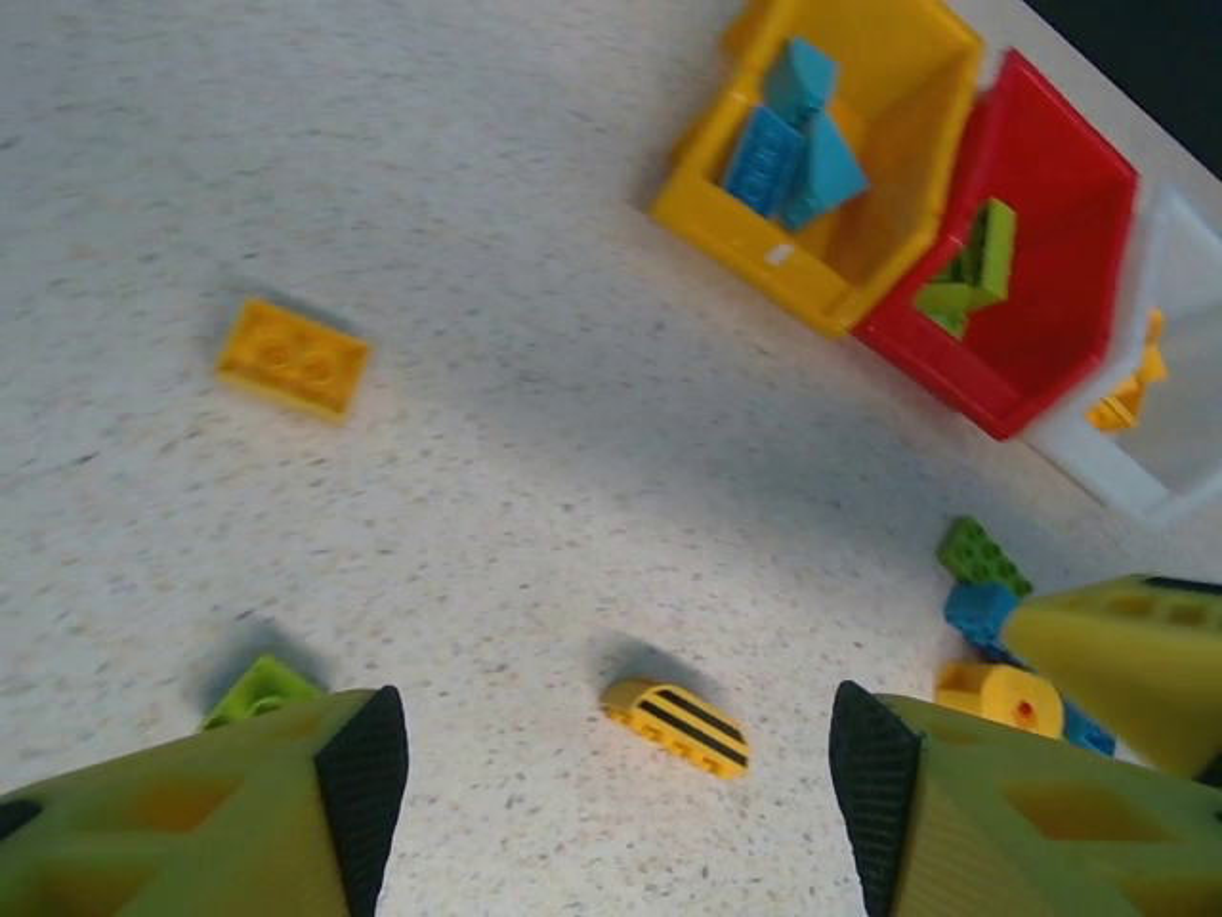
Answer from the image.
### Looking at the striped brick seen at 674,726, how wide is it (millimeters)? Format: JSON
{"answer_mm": 25}

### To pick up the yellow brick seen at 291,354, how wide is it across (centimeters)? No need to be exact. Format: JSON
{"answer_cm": 3}

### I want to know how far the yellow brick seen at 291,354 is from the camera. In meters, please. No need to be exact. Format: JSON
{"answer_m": 0.28}

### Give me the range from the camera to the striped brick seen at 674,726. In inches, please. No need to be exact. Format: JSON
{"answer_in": 12}

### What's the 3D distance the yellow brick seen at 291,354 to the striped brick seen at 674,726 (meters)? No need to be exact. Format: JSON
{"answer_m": 0.21}

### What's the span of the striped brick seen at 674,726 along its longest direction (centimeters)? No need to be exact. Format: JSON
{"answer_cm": 7}

